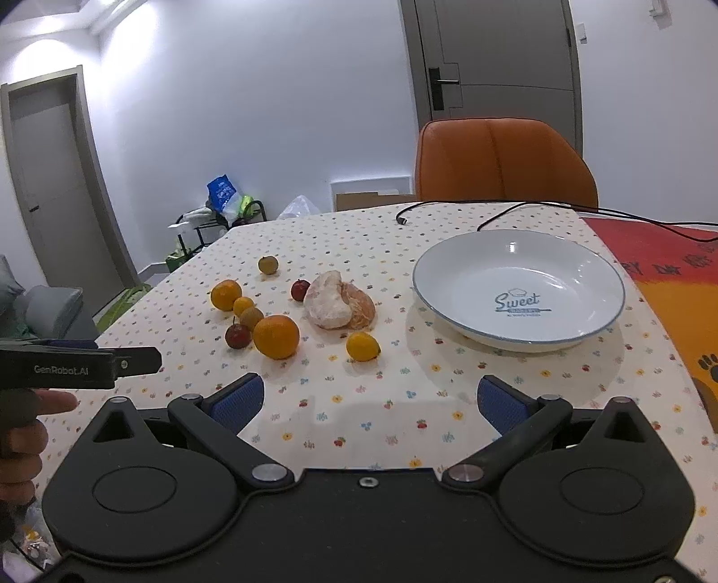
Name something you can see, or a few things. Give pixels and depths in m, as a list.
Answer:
- peeled fruit [334, 301]: 0.329 m
- plate [553, 318]: 0.279 m
- small apple [299, 290]: 0.375 m
- table [404, 417]: 0.223 m
- small citrus [362, 346]: 0.270 m
- chair [503, 164]: 0.714 m

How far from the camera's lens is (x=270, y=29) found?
139.7cm

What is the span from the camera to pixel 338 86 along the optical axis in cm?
154.1

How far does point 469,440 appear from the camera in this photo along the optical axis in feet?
0.65

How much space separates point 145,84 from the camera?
1.66m

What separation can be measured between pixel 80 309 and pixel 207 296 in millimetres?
1381

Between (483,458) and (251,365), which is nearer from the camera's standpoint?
(483,458)

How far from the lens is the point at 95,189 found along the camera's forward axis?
6.366 feet

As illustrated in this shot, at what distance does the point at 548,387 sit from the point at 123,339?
490 millimetres

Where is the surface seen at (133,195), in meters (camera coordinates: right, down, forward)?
(-1.938, -0.830, 2.180)

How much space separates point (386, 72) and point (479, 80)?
1.565ft

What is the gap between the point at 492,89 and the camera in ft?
4.54

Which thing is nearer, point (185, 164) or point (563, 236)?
point (563, 236)

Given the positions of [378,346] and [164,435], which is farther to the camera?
[378,346]

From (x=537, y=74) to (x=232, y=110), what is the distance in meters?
1.75

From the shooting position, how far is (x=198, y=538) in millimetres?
35

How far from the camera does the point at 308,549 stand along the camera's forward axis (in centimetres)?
3.8

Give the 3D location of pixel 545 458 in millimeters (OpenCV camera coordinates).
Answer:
(36, 33, 56)
